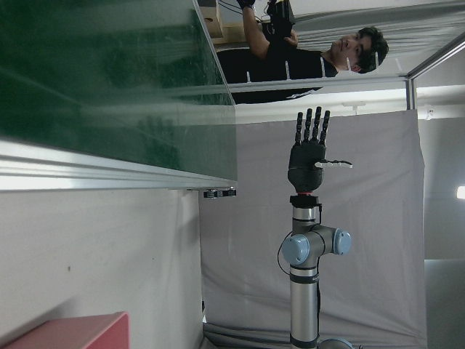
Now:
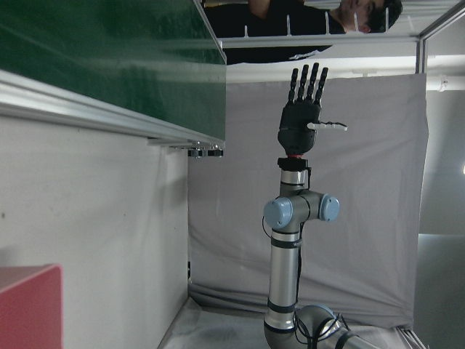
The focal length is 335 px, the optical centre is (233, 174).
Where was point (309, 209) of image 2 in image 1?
[323, 244]
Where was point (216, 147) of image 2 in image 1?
[231, 188]
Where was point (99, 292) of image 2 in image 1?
[135, 336]
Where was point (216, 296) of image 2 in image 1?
[232, 334]
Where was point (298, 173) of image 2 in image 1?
[310, 209]
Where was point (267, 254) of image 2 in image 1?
[281, 289]
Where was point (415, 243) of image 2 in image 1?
[422, 271]
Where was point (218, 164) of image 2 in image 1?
[228, 202]
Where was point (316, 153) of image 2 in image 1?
[322, 187]
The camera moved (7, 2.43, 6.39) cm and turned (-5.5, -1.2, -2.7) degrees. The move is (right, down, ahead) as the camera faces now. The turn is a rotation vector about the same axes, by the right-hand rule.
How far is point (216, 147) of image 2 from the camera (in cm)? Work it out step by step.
Same point in image 1: (231, 188)
Lens distortion: small
Without the rotation = (231, 188) rotated by (5.5, 1.2, 2.7) degrees = (238, 156)
Parallax in x = 238 - 216 = 22 px
Pixels from centre = 238 - 233 = 5 px
Depth = (focal length × move right - pixels from centre × move ahead) / parallax = (335 × 7 - 5 × 6.39) / 22 = (2345 - 31.95) / 22 = 2313.05 / 22 = 105.1 cm
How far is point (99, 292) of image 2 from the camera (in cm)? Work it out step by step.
Same point in image 1: (135, 336)
Lens distortion: small
Without the rotation = (135, 336) rotated by (5.5, 1.2, 2.7) degrees = (140, 293)
Parallax in x = 140 - 99 = 41 px
Pixels from centre = 140 - 233 = -93 px
Depth = (focal length × move right - pixels from centre × move ahead) / parallax = (335 × 7 - (-93) × 6.39) / 41 = (2345 - (-594.27)) / 41 = 2939.27 / 41 = 71.7 cm
